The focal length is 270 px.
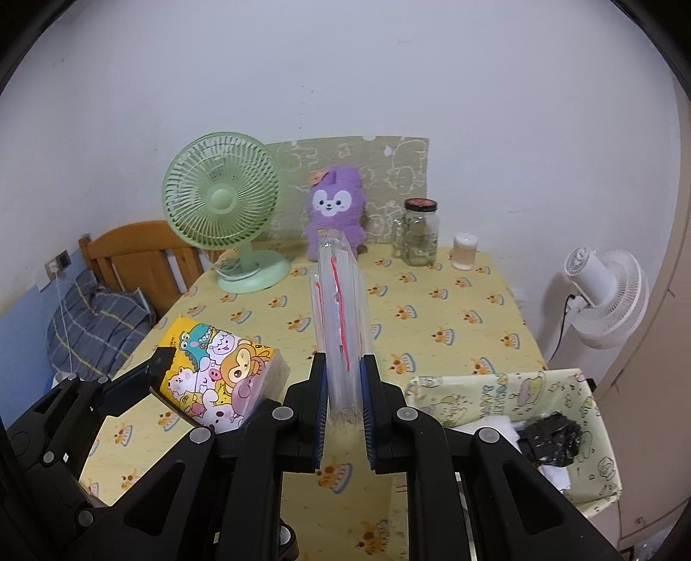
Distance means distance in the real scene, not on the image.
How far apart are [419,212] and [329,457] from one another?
470 millimetres

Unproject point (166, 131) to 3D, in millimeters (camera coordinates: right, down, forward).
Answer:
(-537, -497, 557)

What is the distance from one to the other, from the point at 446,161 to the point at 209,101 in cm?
63.9

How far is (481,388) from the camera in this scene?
0.21 meters

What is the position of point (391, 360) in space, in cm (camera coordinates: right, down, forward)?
(6.7, 9.1, 36.2)

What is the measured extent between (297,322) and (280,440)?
1.249 feet

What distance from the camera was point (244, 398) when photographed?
10.5 cm

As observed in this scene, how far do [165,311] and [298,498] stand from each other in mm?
1011

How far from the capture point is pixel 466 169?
542mm

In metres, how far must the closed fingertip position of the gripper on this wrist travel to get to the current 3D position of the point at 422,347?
0.28

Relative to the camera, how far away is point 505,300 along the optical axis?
0.46 metres

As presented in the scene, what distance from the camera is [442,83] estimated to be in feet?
1.42

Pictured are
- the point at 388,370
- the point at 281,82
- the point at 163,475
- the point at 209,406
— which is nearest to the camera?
the point at 163,475

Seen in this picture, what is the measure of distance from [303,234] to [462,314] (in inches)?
18.36

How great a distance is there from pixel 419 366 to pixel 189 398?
307mm

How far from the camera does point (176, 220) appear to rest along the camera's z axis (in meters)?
0.39

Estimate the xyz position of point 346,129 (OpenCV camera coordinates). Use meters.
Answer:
(0.007, -0.391, 0.537)

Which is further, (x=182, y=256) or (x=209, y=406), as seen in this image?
(x=182, y=256)

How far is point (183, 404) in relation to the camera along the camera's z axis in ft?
0.34

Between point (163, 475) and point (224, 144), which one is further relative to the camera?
point (224, 144)

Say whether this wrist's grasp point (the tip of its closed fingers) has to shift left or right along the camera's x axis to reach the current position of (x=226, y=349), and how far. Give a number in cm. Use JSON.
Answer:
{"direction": "left", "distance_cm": 5.7}

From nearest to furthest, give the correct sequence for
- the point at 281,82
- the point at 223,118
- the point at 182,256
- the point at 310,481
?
the point at 310,481, the point at 281,82, the point at 223,118, the point at 182,256

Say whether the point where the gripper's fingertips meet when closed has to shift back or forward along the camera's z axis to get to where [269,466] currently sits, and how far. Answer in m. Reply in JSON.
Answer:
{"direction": "back", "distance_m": 0.073}

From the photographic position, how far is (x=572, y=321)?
533 millimetres

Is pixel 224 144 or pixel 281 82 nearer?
pixel 224 144

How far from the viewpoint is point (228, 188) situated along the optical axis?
1.237ft

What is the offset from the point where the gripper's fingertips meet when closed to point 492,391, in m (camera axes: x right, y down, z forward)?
(0.137, 0.052, 0.079)
